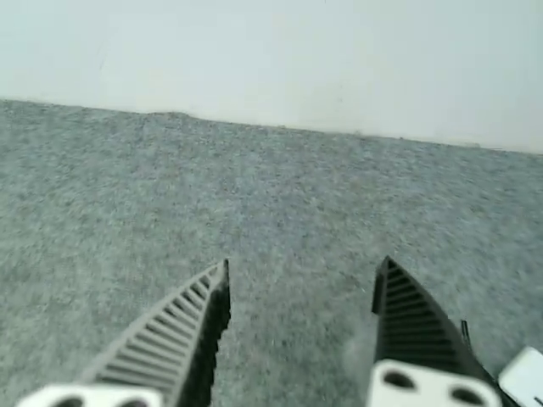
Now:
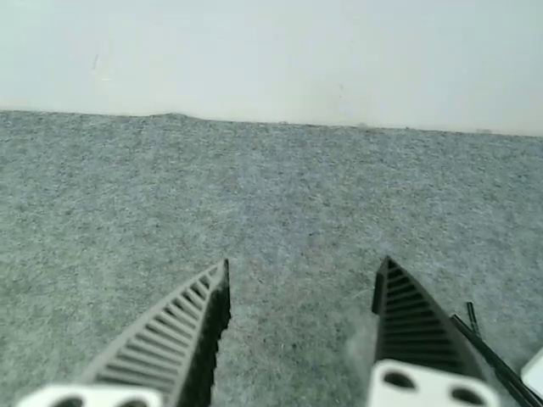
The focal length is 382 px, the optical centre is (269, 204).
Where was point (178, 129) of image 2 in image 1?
[179, 127]
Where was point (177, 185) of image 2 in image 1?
[177, 182]
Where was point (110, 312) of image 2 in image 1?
[107, 303]
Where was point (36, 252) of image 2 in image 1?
[35, 240]
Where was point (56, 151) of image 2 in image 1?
[58, 142]
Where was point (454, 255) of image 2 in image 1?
[440, 262]
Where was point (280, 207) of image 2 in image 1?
[275, 208]
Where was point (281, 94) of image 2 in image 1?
[281, 99]
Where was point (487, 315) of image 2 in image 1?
[469, 321]
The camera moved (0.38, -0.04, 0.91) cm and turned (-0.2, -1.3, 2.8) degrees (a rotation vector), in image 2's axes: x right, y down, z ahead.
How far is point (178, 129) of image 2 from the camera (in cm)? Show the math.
In image 1: (179, 127)
Lens distortion: small
Without the rotation = (179, 127) rotated by (0.2, 1.3, -2.8) degrees = (184, 130)
Parallax in x = 184 - 178 = 6 px, too small to triangulate
Estimated depth ≈ 36.4 cm
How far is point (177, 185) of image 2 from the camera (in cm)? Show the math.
In image 1: (177, 182)
Lens distortion: small
Without the rotation = (177, 182) rotated by (0.2, 1.3, -2.8) degrees = (185, 185)
Parallax in x = 185 - 177 = 8 px, too small to triangulate
Estimated depth ≈ 31.5 cm
